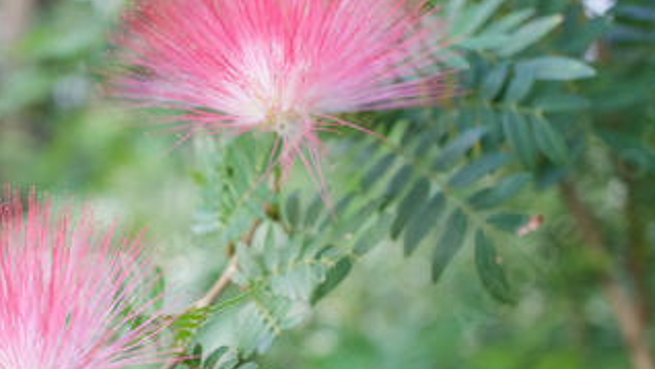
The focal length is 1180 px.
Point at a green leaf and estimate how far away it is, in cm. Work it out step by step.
Location: (555, 69)
Edge pixels: (515, 64), (594, 71)
Size in pixels = √((594 - 515)² + (71 - 64)²) = 79 px
Real size ≈ 1.7 cm
Depth = focal length × real size / size in pixels = 1180 × 1.7 / 79 = 25.4 cm
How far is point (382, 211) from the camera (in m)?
0.249
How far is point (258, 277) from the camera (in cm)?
22.6
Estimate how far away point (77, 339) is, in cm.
20.5
